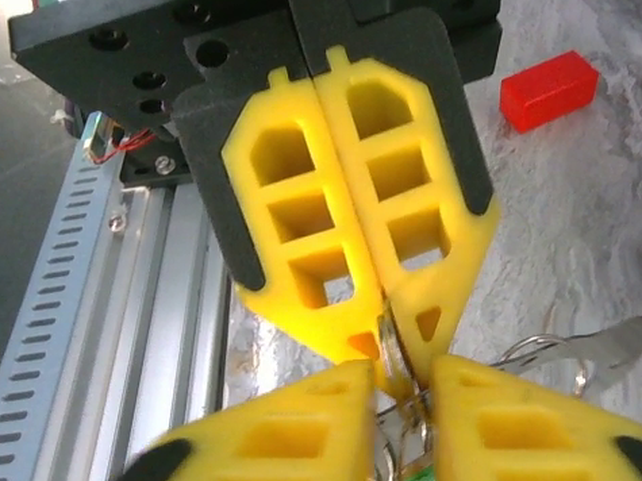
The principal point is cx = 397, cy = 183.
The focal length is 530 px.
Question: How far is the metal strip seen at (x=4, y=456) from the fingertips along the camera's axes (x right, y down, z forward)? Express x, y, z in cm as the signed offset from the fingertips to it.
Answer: (-21.0, 11.0, 18.5)

